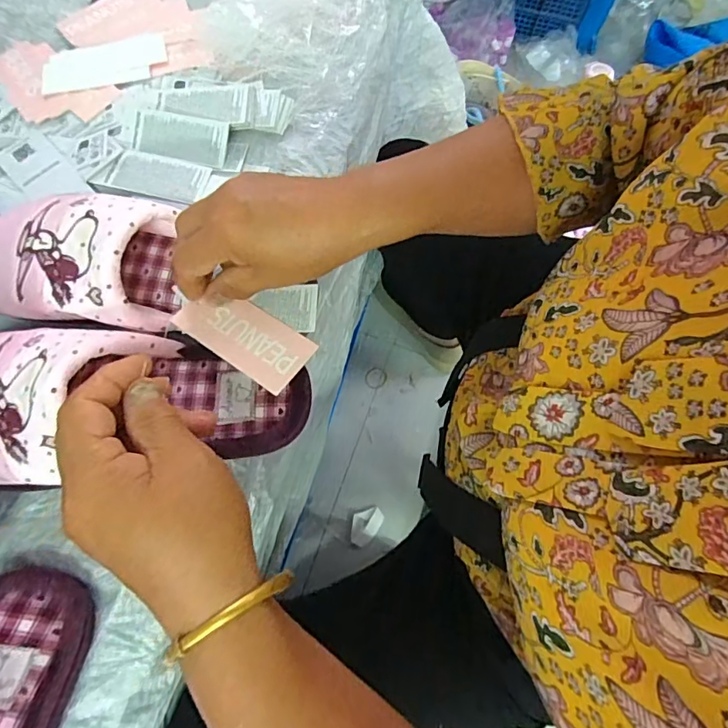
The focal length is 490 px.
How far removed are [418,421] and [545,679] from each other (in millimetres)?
659

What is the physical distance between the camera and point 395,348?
929 mm

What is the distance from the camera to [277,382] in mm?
328

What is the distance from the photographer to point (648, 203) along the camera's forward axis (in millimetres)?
222

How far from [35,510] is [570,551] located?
1.063ft

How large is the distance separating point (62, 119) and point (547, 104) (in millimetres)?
417

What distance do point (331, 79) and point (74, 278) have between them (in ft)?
0.928

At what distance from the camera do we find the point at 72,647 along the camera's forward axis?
315 millimetres

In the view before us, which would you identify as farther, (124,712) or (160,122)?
(160,122)

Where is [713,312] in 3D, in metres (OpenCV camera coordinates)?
(0.137, -0.021, 0.184)

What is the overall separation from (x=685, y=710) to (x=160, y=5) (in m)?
0.640

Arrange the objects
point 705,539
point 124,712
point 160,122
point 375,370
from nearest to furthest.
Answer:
point 705,539 < point 124,712 < point 160,122 < point 375,370

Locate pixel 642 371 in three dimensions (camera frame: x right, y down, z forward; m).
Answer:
(0.122, 0.002, 0.211)

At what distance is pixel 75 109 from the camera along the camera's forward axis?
1.407ft

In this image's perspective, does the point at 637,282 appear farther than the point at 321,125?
No

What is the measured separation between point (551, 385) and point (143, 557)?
0.208 m

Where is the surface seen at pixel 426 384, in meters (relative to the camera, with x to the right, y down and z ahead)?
(0.118, 0.028, 0.907)

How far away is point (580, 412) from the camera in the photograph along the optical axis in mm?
243

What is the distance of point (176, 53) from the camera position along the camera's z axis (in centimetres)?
44.3

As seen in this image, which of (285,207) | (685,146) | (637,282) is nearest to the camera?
(685,146)

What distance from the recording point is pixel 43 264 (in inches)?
13.00

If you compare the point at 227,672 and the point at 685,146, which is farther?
the point at 227,672

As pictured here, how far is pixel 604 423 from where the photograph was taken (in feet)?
0.752
